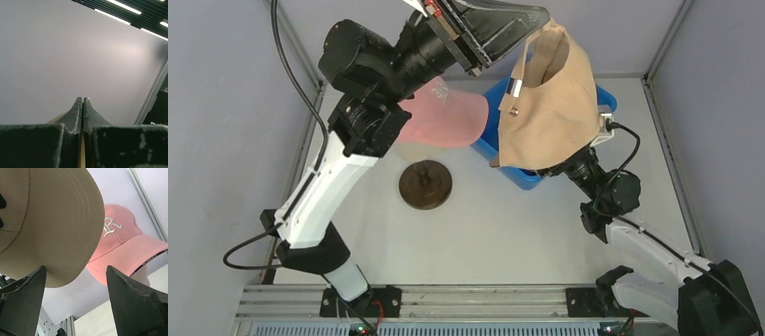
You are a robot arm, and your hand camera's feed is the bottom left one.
At what distance from the camera does the tan cap located at (33, 220) appear? Report lengths in inches. Number only. 5.4
At what distance from the camera does the pink cap located at (123, 245) appear? Report lengths in inches. Number only. 11.0
At what distance from the camera does the point at (27, 288) appear? Report lengths in inches. Number only. 3.5
